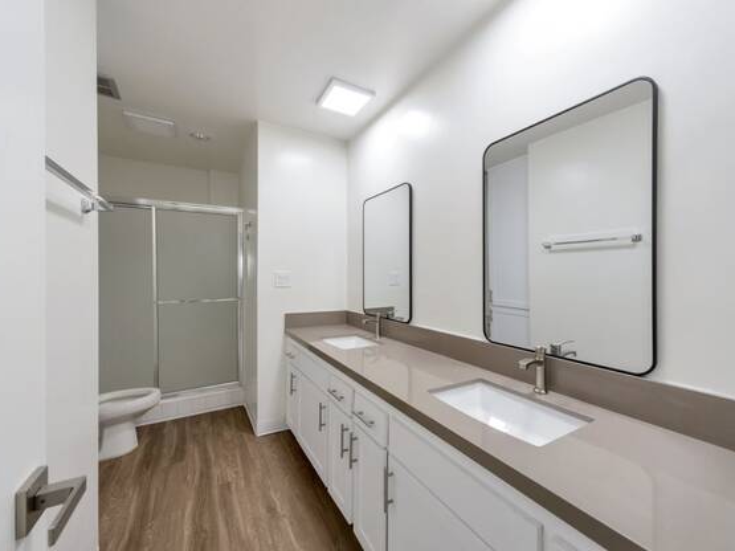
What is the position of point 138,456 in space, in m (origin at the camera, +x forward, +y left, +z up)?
(2.24, 1.59, -1.26)

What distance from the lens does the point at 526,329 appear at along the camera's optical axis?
4.24 feet

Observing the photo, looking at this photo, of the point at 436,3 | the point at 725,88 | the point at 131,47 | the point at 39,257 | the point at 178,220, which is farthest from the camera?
the point at 178,220

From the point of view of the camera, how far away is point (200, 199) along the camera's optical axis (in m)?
3.79

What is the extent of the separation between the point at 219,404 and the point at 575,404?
9.92 feet

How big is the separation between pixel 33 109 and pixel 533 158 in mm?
1447

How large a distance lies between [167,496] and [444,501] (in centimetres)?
177

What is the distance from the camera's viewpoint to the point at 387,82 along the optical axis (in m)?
1.95

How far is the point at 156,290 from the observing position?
120 inches

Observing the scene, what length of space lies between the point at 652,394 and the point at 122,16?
8.50 ft

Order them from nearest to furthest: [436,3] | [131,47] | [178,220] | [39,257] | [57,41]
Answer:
1. [39,257]
2. [57,41]
3. [436,3]
4. [131,47]
5. [178,220]

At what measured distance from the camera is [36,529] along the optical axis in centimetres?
49

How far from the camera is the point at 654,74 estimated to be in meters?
0.92

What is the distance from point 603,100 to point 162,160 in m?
3.92

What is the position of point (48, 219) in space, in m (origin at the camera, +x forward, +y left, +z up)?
(0.93, 0.92, 0.16)

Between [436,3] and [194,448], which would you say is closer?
[436,3]

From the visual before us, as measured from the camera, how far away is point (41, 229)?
52cm

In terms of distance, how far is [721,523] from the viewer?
0.53 meters

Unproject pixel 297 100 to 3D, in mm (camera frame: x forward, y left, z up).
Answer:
(2187, 479, 1209)

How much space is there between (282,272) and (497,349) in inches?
69.1

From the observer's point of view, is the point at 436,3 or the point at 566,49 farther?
the point at 436,3

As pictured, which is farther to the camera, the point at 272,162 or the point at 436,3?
the point at 272,162

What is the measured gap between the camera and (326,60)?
1.79m
